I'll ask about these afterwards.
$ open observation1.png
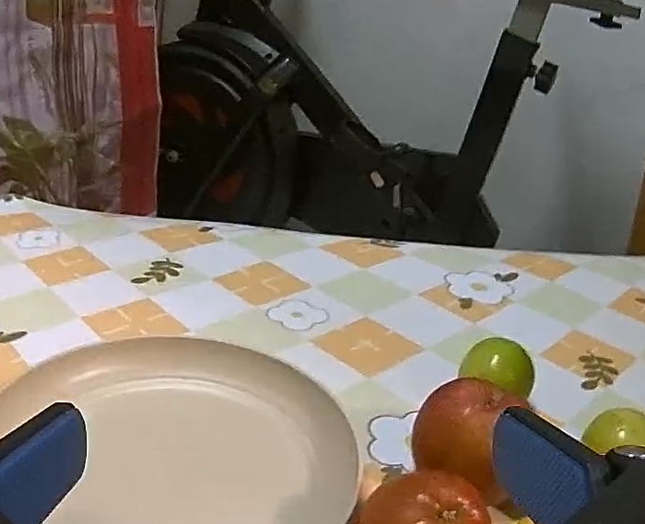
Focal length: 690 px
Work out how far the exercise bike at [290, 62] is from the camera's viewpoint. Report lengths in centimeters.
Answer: Roughly 124.6 centimeters from the viewpoint.
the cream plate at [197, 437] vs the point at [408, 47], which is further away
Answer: The point at [408, 47] is the farther one.
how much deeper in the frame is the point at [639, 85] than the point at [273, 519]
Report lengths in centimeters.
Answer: Roughly 92.0 centimeters farther from the camera.
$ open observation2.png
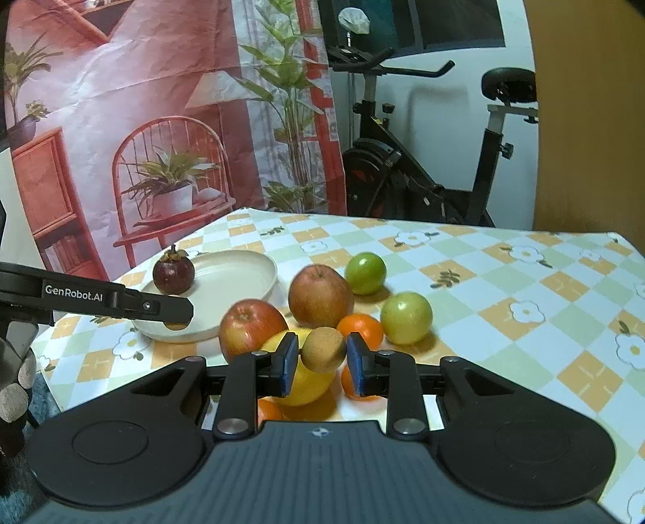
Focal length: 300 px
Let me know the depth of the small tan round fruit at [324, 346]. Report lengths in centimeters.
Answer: About 12.9 centimeters.
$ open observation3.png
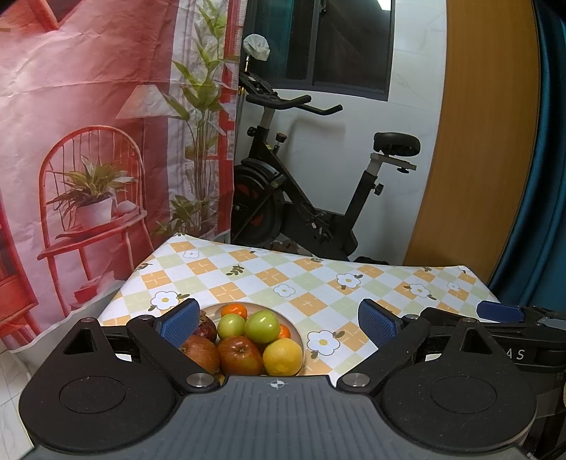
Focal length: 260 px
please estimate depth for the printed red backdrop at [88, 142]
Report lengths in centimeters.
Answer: Approximately 61.8 centimeters.
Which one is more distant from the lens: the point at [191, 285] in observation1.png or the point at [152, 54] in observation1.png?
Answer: The point at [152, 54] in observation1.png sits farther back.
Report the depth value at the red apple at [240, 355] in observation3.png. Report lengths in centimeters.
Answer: The red apple at [240, 355] in observation3.png sits about 31.1 centimeters away.
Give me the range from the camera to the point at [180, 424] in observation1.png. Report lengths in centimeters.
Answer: Looks like 36.4 centimeters.
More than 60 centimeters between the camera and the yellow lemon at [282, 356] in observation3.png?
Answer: No
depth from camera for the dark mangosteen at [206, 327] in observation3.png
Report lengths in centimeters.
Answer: Its depth is about 35.2 centimeters.
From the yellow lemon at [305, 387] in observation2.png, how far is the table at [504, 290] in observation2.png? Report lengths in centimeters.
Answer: Roughly 25.0 centimeters in a straight line.
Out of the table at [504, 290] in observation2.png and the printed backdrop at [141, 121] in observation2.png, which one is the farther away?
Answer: That's the printed backdrop.
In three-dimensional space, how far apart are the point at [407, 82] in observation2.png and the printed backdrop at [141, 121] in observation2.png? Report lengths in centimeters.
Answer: It's about 117.8 centimeters.
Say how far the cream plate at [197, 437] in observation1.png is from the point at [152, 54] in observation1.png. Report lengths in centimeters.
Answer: About 100.9 centimeters.
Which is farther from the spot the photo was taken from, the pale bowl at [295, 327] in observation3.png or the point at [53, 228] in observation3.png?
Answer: It would be the point at [53, 228] in observation3.png.
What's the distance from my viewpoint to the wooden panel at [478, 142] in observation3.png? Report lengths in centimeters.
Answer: Roughly 54.2 centimeters.
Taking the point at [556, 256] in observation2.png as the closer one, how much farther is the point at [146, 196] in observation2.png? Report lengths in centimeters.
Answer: Looks like 51.3 centimeters.
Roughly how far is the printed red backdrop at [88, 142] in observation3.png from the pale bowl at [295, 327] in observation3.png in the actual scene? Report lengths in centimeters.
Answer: That's roughly 77.9 centimeters.
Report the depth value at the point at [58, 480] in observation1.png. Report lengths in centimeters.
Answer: It's 12.2 centimeters away.
